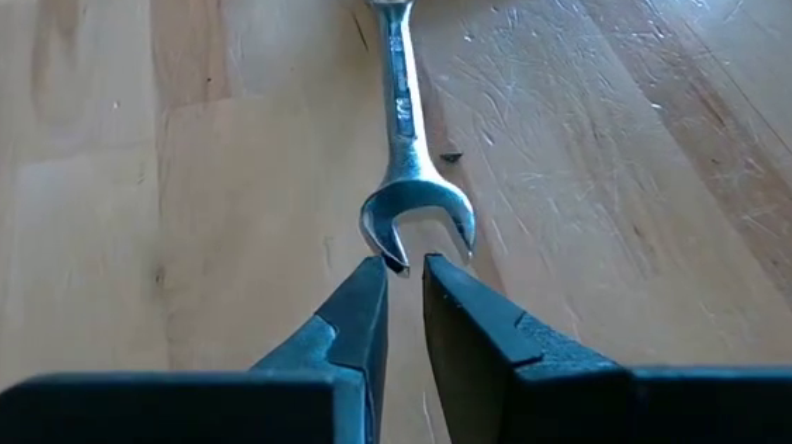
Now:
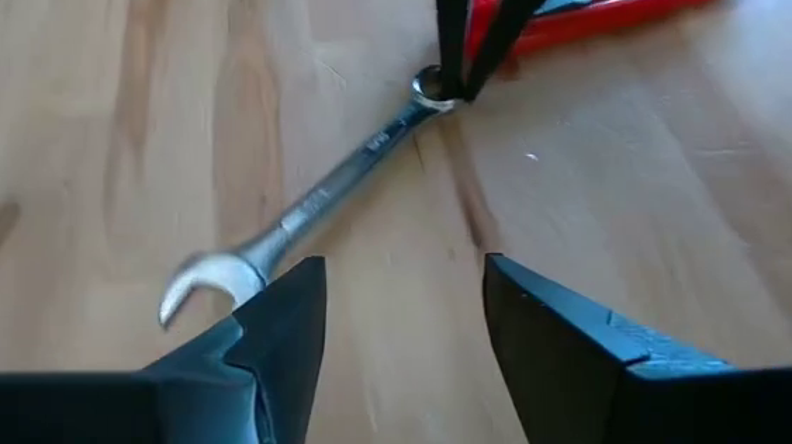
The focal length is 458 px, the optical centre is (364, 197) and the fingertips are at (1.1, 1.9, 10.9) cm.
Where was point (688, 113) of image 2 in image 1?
[607, 4]
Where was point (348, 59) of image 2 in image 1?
out of view
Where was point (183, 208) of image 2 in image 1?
[122, 91]
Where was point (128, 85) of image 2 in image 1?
out of view
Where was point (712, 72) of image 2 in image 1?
out of view
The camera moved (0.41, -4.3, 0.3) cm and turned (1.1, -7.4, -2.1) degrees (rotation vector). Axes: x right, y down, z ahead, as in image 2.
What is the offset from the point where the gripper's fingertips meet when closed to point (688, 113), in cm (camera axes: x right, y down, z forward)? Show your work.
Same point in image 1: (607, 4)
Lens distortion: small
Without the rotation = (607, 4) rotated by (-1.1, 7.4, 2.1) degrees = (694, 9)
Disparity in y = 9 - 113 = -104 px
Pixels from centre = 9 - 197 = -188 px
Depth = (focal length * move down - pixels from centre * move ahead) / disparity = (458 * (-4.3) - (-188) * 0.3) / (-104) = (-1969.4 - (-56.4)) / (-104) = -1913 / (-104) = 18.4 cm
Right of the camera ~ 13.2 cm
Down from the camera ~ -3.4 cm
Offset = (right, down, depth) - fingertips = (13.2, -3.4, 18.4) - (1.1, 1.9, 10.9) = (12.1, -5.3, 7.5) cm
Is that point where the fingertips would close? no
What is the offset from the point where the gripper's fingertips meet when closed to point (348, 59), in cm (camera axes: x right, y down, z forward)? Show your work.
Same point in image 1: out of view, so can't triangulate
Depth by eye ~ 20.6 cm
Right of the camera = (x - centre x) * depth / focal length = (348 - 364) * 20.6 / 458 = -0.7 cm
Down from the camera = (y - centre y) * depth / focal length = (59 - 197) * 20.6 / 458 = -6.2 cm
Offset = (right, down, depth) - fingertips = (-0.7, -6.2, 20.6) - (1.1, 1.9, 10.9) = (-1.8, -8.1, 9.7) cm
Is that point where the fingertips would close? no
